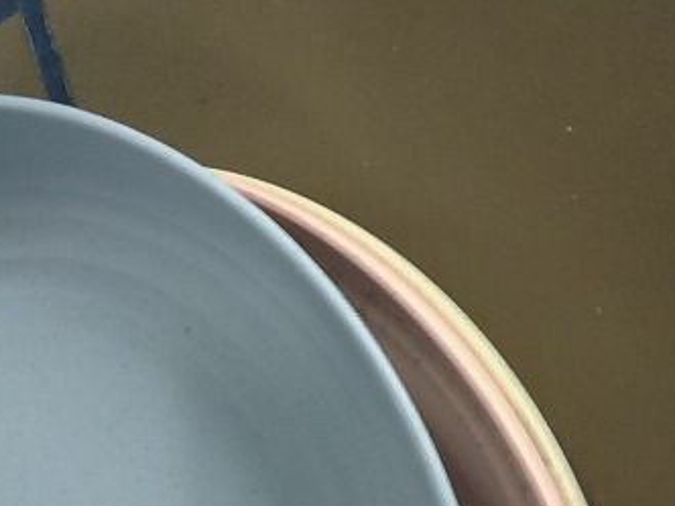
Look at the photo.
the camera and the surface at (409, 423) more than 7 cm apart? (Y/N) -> Y
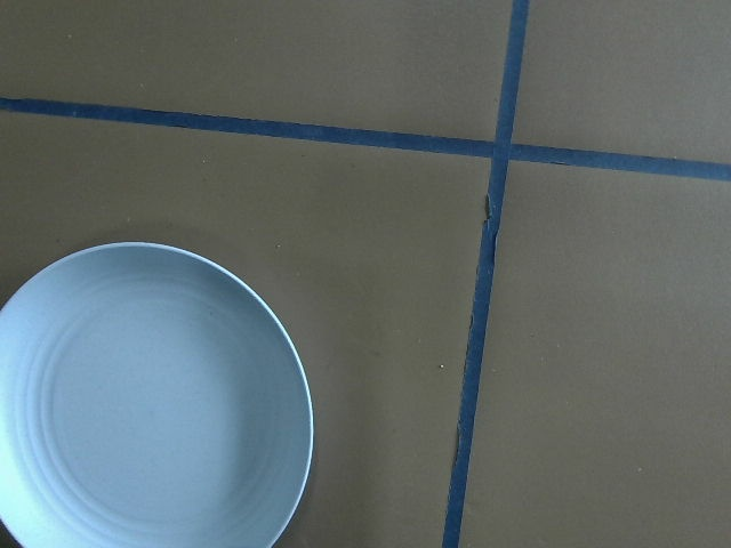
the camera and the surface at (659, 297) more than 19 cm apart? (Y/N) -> Y
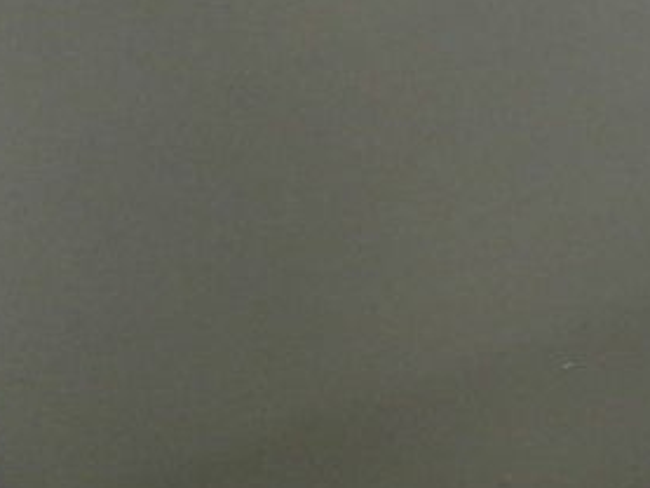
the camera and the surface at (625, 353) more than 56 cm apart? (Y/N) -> N
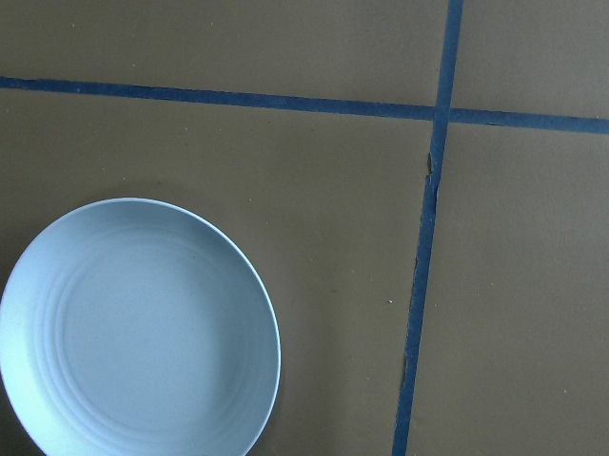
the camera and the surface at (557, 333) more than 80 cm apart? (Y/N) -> N
